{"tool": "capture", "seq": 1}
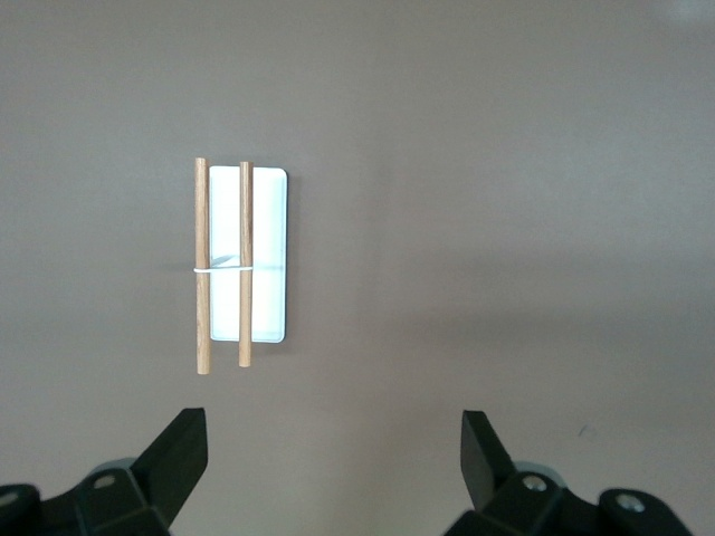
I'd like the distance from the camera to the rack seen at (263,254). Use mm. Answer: 595
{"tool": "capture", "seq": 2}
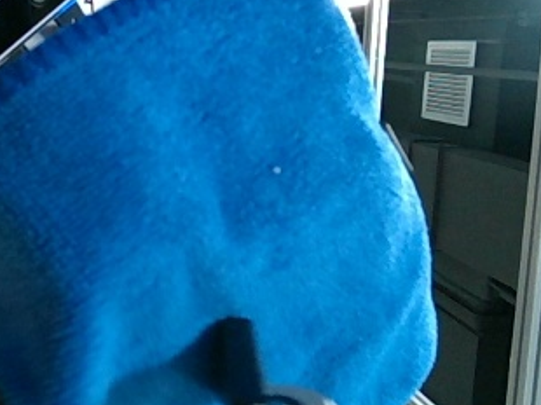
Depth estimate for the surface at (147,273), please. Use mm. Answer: 122
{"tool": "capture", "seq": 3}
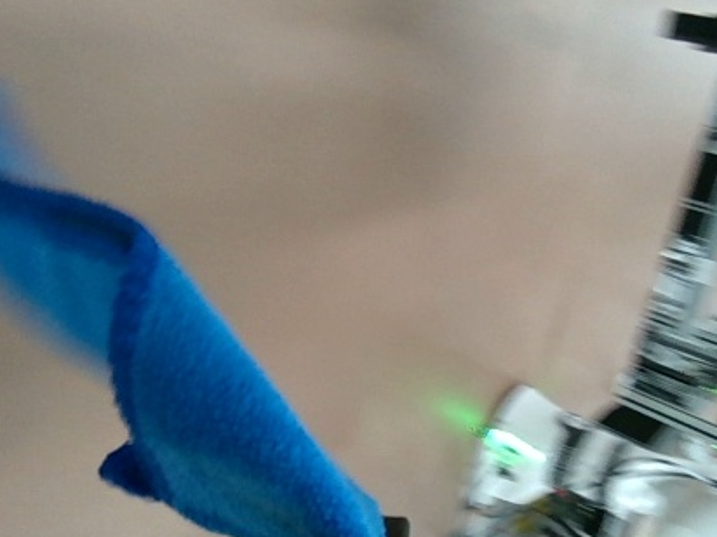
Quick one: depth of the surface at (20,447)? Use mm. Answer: 466
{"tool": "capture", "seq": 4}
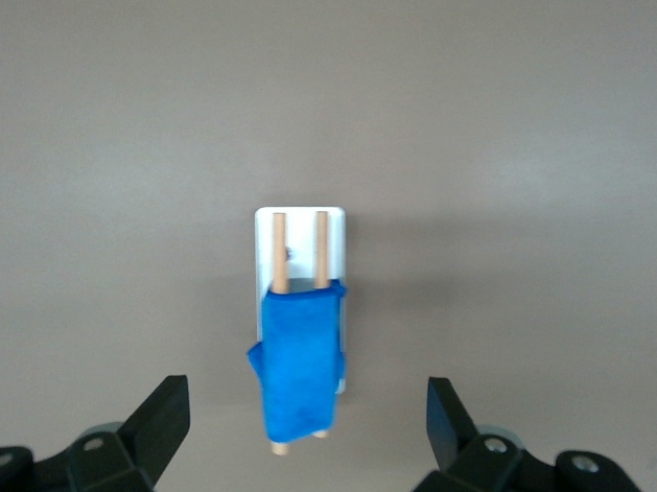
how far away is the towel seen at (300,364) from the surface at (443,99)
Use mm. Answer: 360
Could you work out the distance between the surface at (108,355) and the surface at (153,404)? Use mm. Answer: 451
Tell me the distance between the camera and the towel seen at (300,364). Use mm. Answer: 394
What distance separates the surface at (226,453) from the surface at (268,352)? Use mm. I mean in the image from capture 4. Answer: 232
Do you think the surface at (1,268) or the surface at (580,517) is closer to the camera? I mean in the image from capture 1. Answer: surface at (580,517)
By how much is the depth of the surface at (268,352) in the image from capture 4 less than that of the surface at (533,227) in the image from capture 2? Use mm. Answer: 807
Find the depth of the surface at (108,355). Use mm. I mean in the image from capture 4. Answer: 510
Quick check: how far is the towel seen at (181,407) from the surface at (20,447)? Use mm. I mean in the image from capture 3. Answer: 381
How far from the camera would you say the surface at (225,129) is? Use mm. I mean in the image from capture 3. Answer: 518
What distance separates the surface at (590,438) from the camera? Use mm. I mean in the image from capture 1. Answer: 644
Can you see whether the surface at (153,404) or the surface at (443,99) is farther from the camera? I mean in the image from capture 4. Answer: surface at (443,99)
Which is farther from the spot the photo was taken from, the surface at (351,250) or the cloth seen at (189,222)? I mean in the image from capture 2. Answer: surface at (351,250)
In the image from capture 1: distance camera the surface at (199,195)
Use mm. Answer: 460
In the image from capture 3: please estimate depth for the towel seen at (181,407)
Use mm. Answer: 149
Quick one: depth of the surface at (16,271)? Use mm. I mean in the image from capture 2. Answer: 107
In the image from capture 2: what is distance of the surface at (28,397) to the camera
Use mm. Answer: 113
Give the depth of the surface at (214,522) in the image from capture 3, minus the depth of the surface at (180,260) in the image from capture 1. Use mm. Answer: -448
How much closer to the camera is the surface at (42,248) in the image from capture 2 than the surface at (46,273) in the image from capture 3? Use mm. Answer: 101
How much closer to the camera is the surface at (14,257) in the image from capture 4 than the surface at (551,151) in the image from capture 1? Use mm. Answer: 98
